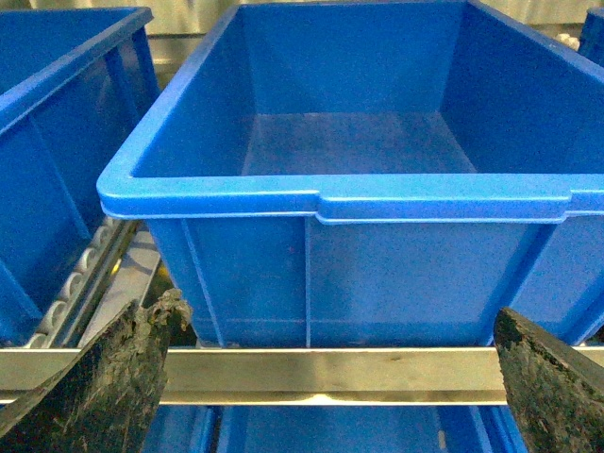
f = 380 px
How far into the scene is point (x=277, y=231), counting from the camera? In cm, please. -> 20.4
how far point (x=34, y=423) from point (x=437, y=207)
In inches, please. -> 6.4
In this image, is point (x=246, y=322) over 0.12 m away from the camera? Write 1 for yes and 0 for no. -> 1
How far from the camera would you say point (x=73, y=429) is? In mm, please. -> 65
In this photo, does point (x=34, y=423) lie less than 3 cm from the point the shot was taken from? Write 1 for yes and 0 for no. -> 0
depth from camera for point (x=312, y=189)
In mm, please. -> 177
